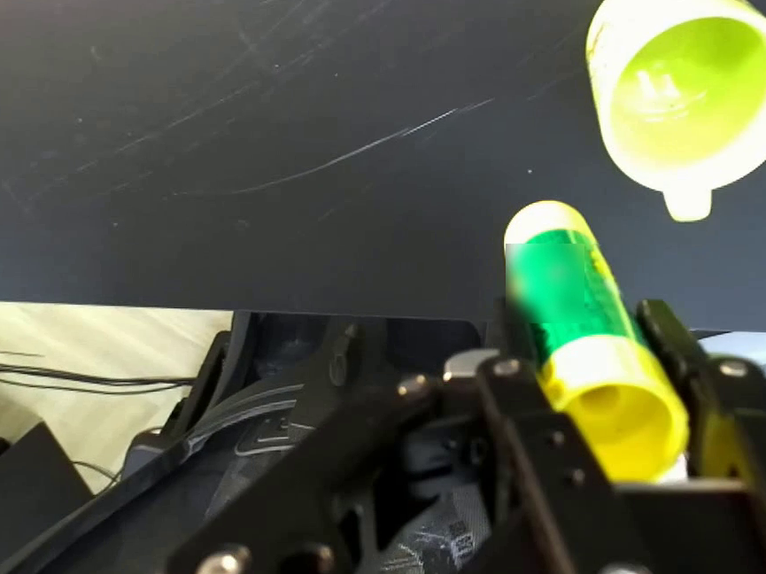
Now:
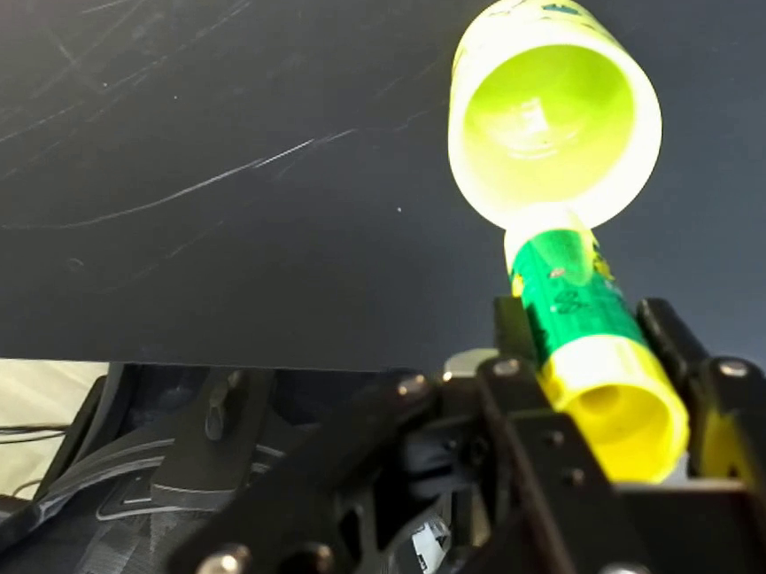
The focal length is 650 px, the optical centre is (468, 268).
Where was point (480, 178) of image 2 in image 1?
[624, 145]
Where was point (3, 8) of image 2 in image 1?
[196, 2]
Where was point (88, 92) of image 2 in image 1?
[263, 73]
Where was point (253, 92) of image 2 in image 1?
[405, 68]
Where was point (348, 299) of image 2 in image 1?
[479, 255]
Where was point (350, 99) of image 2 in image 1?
[491, 71]
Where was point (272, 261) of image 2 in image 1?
[412, 221]
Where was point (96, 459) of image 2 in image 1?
[234, 402]
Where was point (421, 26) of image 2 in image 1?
[560, 0]
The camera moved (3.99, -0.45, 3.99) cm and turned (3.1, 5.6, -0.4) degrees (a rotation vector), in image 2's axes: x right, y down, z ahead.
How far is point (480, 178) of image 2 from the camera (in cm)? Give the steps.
Same point in image 1: (624, 145)
Lens distortion: small
Corrected for the turn = (624, 145) rotated by (-3.1, -5.6, 0.4) degrees = (558, 184)
Disparity in x = 558 - 480 = 78 px
Pixels from centre = 558 - 468 = 90 px
Depth = (focal length × move right - pixels from centre × move ahead) / disparity = (650 × 3.99 - 90 × 3.99) / 78 = (2593.5 - 359.1) / 78 = 2234.4 / 78 = 28.6 cm
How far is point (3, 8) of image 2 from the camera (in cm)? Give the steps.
Same point in image 1: (196, 2)
Lens distortion: small
Corrected for the turn = (196, 2) rotated by (-3.1, -5.6, 0.4) degrees = (126, 29)
Disparity in x = 126 - 3 = 123 px
Pixels from centre = 126 - 468 = -342 px
Depth = (focal length × move right - pixels from centre × move ahead) / disparity = (650 × 3.99 - (-342) × 3.99) / 123 = (2593.5 - (-1364.58)) / 123 = 3958.08 / 123 = 32.2 cm
